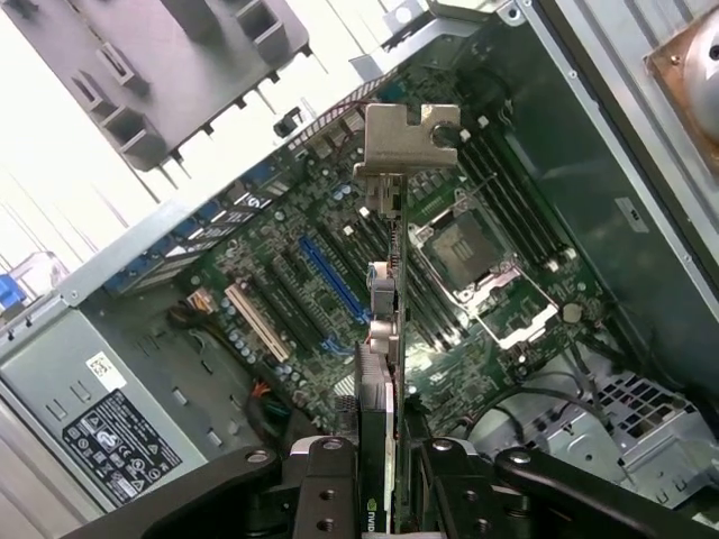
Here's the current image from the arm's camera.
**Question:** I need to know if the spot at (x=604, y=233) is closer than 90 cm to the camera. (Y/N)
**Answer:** Y

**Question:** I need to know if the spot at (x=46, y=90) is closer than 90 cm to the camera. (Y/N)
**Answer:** Y

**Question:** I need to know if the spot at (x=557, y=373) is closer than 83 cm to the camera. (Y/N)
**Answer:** Y

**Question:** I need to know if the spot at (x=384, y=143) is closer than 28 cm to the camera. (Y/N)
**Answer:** Y

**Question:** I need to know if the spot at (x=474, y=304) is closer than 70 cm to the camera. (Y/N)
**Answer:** Y

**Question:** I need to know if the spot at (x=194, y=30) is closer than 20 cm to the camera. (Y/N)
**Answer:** N

